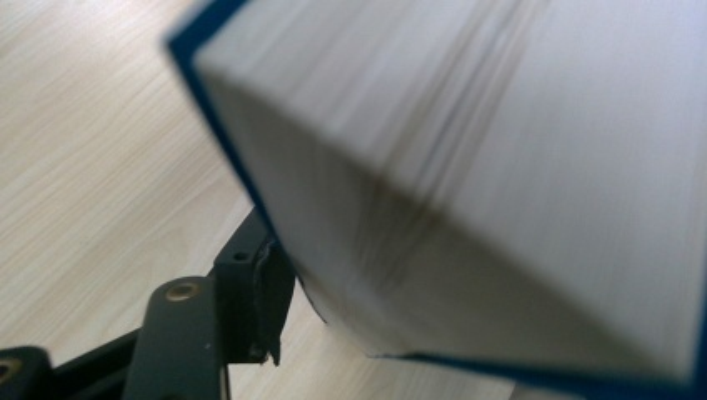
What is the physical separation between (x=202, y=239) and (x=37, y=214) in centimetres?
12.2

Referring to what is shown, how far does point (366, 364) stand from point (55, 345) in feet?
0.666

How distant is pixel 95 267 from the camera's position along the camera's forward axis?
0.830 feet

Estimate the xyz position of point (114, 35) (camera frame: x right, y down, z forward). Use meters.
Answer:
(-0.219, -0.151, 0.328)

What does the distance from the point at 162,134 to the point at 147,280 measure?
0.391 ft

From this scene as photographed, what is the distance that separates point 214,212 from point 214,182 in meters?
0.025

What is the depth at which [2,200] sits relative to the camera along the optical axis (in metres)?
0.264

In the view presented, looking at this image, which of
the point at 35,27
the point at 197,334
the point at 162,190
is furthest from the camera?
the point at 35,27

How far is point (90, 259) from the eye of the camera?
0.836 feet

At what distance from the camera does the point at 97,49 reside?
0.321 metres

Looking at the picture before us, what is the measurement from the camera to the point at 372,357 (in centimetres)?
24.7

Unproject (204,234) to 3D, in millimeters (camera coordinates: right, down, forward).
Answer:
(-111, 25, 268)

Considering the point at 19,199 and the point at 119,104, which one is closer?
the point at 19,199

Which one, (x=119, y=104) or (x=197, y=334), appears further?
(x=119, y=104)

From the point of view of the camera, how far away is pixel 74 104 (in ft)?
0.979

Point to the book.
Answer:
(501, 167)

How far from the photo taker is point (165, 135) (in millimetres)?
295

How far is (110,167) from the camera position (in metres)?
0.281
